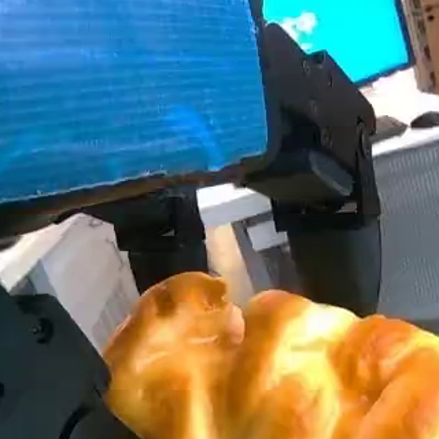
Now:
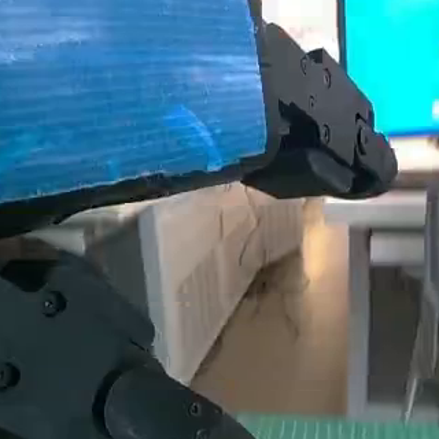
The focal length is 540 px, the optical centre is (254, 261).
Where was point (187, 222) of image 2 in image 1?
[83, 264]
